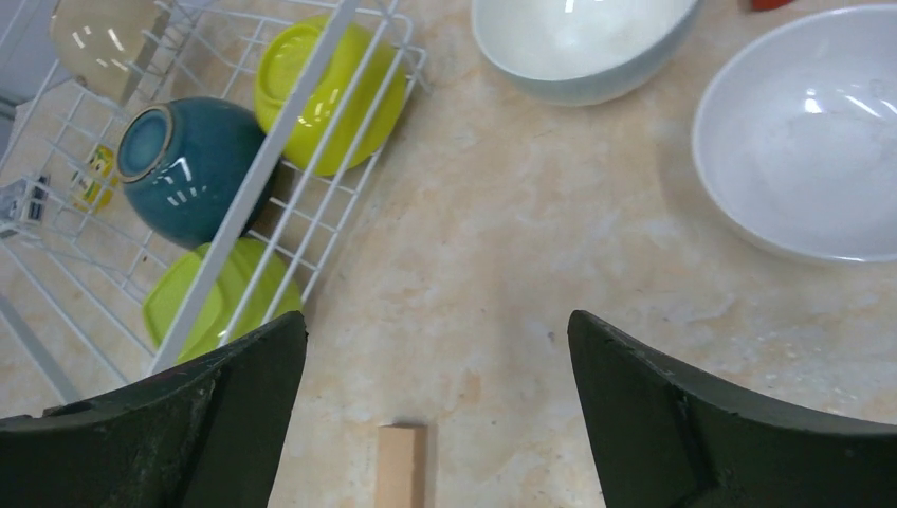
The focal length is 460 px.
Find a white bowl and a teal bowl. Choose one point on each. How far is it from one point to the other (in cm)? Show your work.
White bowl: pixel (578, 50), depth: about 29.4 cm
Teal bowl: pixel (191, 140), depth: about 30.6 cm
Gap across the image: about 26.3 cm
Depth gap = 30.6 - 29.4 = 1.2 cm
Distance = sqrt(gap across the image^2 + depth gap^2) = sqrt(26.3^2 + 1.2^2) = 26.3 cm
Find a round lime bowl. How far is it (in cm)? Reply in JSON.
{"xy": [285, 57], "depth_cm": 30.3}
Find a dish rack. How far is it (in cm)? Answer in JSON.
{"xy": [88, 254], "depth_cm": 48.1}
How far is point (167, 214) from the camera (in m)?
0.30
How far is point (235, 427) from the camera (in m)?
0.10
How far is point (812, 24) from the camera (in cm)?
19.7
